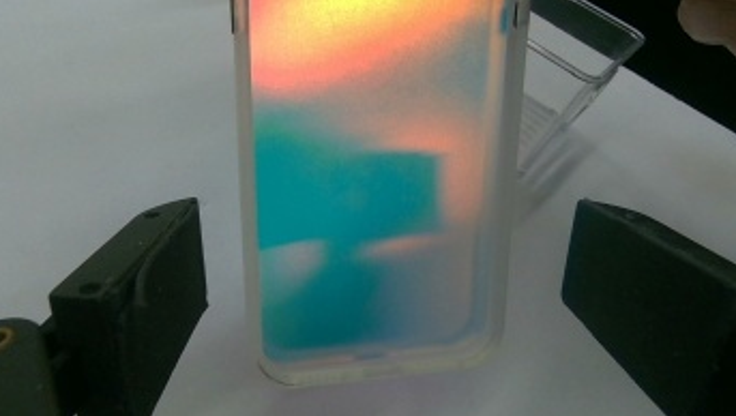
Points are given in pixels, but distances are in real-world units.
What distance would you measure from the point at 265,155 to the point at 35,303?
12.9 cm

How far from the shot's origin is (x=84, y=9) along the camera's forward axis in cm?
27.6

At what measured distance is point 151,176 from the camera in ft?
0.690

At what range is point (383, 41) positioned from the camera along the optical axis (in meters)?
0.095

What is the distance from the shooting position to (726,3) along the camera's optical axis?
167mm

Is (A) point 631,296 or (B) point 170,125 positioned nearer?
(A) point 631,296

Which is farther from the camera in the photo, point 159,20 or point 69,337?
point 159,20

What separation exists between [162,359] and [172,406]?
0.093 metres

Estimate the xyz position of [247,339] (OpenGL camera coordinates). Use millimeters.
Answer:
(-47, -51, -176)

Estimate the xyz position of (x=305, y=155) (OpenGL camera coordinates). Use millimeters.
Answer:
(-13, 11, -93)

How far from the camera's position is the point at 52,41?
249 millimetres

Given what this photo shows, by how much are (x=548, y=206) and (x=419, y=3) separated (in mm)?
207

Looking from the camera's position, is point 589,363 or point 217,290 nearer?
point 217,290

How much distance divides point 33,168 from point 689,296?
23.4cm

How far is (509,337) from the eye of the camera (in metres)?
0.213

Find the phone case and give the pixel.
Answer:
(380, 164)

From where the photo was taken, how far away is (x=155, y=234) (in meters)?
0.077

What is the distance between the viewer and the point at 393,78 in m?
0.096
